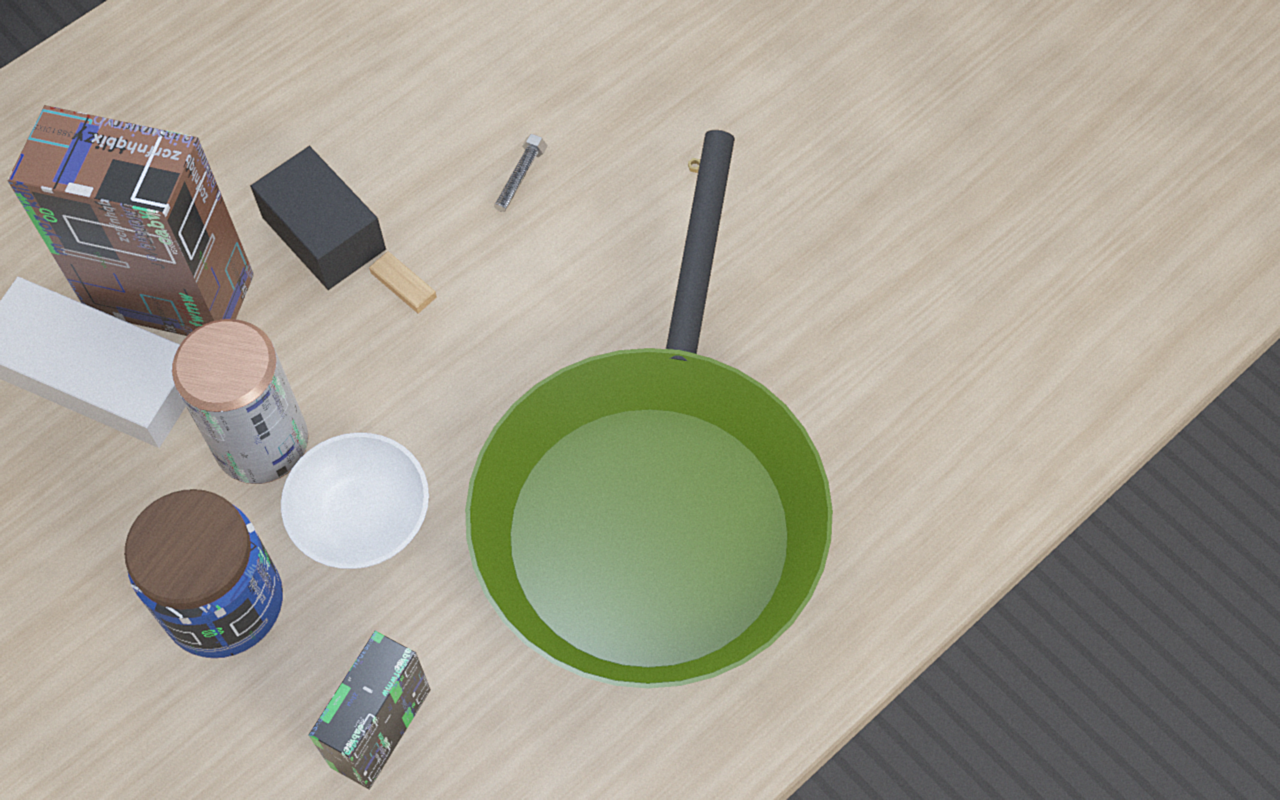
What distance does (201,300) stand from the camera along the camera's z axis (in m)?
1.175

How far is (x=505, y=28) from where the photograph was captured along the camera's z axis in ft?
4.447

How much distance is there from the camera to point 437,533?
3.826 feet

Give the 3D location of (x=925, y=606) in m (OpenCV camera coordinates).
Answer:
(0.189, 0.137, 1.141)

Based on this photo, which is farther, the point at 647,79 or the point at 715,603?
the point at 647,79

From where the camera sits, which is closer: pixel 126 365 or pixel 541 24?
pixel 126 365

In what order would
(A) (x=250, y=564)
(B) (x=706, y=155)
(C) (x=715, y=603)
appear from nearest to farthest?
(A) (x=250, y=564) → (C) (x=715, y=603) → (B) (x=706, y=155)

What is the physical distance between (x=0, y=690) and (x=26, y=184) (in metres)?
0.328

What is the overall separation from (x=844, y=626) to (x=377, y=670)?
308 mm

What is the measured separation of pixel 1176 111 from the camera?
131.6 cm

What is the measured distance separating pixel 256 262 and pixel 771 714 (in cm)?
49.9

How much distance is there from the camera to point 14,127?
131.7cm

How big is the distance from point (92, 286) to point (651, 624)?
1.492ft

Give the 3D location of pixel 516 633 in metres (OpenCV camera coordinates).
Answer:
(-0.078, 0.147, 1.087)

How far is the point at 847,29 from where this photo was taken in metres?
1.353

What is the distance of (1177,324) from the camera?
48.56 inches

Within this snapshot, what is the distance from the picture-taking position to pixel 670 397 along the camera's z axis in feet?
3.920
